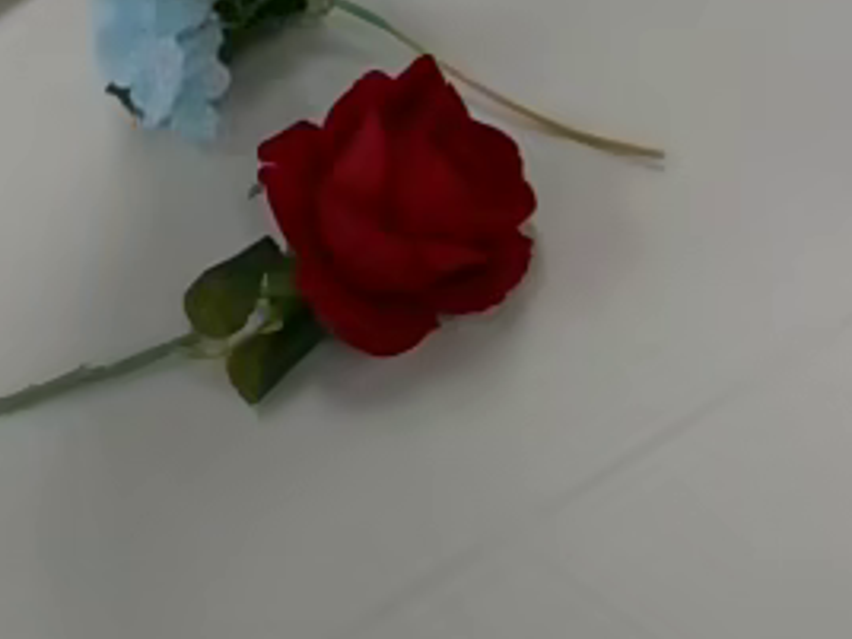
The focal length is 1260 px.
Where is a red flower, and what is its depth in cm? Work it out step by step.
Location: (395, 211)
Endpoints: (296, 257), (515, 148)
Size in pixels = √((515 - 296)² + (257 - 148)²) = 245 px
Physical size ≈ 8.6 cm
Distance = focal length · physical size / size in pixels = 1260 · 8.6 / 245 = 44.2 cm
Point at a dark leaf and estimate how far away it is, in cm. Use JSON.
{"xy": [217, 303], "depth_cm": 45.3}
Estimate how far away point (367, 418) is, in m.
0.426
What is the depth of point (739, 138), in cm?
42.1
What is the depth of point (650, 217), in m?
0.419
